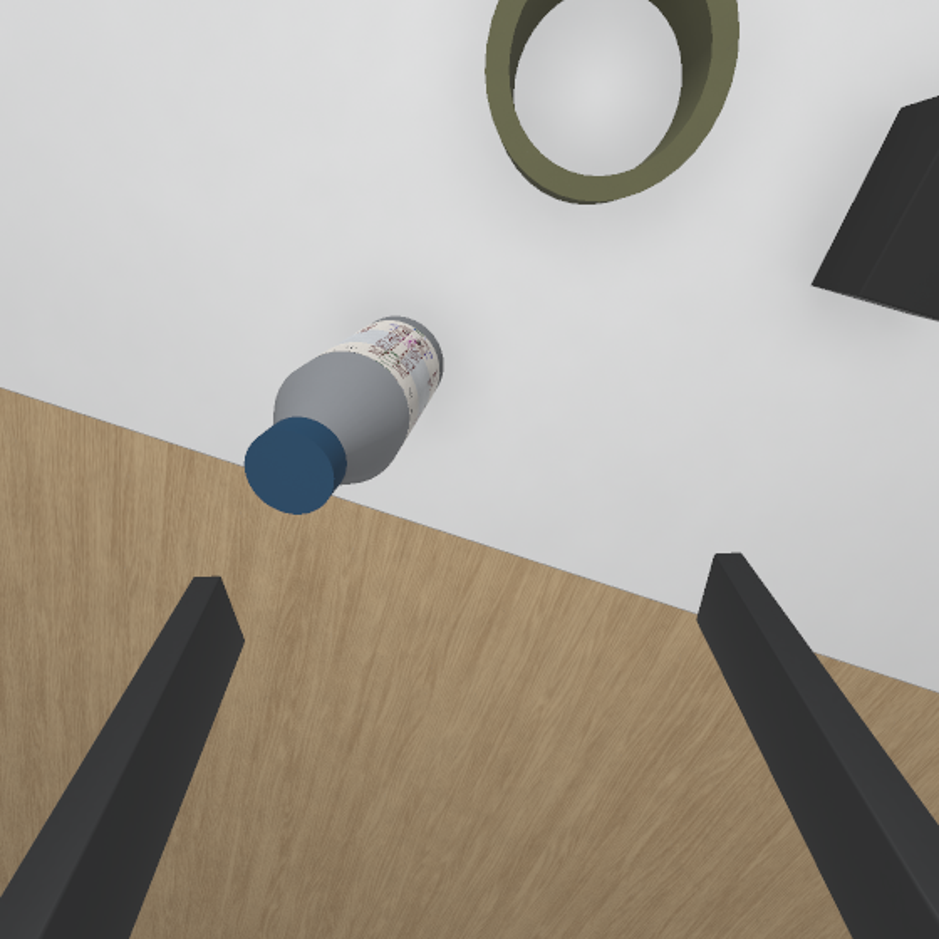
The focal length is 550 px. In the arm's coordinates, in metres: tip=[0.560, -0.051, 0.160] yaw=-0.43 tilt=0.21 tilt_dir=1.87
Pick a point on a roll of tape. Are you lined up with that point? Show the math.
Roll of tape: pixel (698, 94)
Where the gripper would land: (514, 353)
Offset right in the picture: about 0.075 m
Offset up in the picture: about 0.110 m
Picture right, in the arm's axes = (cos(yaw), sin(yaw)) = (cos(-0.43), sin(-0.43)) = (0.909, -0.417)
Picture up, in the arm's axes = (-sin(yaw), cos(yaw)) = (0.417, 0.909)
Move = offset right * picture right + offset up * picture up = 0.075 * (0.909, -0.417) + 0.110 * (0.417, 0.909) = (0.114, 0.069) m
New position = tip + move = (0.560, -0.051) + (0.114, 0.069) = (0.674, 0.018) m
Distance to move = sqrt(0.114^2 + 0.069^2) = 0.133 m
Lined up (within 0.02 m)? 0.133 >= 0.02, so no
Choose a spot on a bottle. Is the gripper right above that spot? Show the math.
Bottle: pixel (344, 415)
Where the gripper would land: (514, 353)
Offset right in the picture: about -0.054 m
Offset up in the picture: about 0.007 m, ignoring height (the point only appears below the landing spot because of the viewpoint)
Picture right, in the arm's axes = (cos(yaw), sin(yaw)) = (cos(-0.43), sin(-0.43)) = (0.909, -0.417)
Picture up, in the arm's axes = (-sin(yaw), cos(yaw)) = (0.417, 0.909)
Move = offset right * picture right + offset up * picture up = -0.054 * (0.909, -0.417) + 0.007 * (0.417, 0.909) = (-0.046, 0.029) m
New position = tip + move = (0.560, -0.051) + (-0.046, 0.029) = (0.514, -0.022) m
Distance to move = sqrt((-0.046)^2 + 0.029^2) = 0.054 m
Lined up (within 0.02 m)? 0.054 >= 0.02, so no
